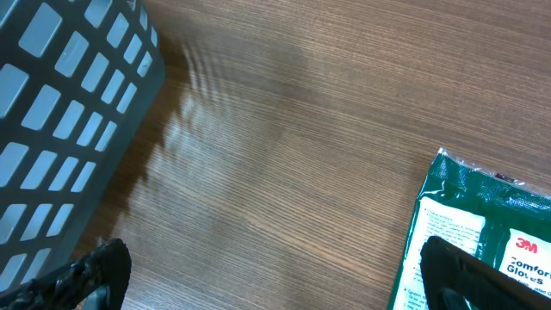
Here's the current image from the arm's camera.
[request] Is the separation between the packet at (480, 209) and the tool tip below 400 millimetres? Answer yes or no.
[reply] yes
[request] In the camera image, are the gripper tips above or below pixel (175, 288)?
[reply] above
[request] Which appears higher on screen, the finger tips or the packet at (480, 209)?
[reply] the packet at (480, 209)
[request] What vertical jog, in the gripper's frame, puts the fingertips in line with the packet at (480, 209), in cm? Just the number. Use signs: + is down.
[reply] 7.2
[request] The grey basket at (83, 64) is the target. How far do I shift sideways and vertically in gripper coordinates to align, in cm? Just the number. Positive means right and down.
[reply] -12.6, -4.6
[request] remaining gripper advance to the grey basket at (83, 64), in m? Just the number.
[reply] 0.118
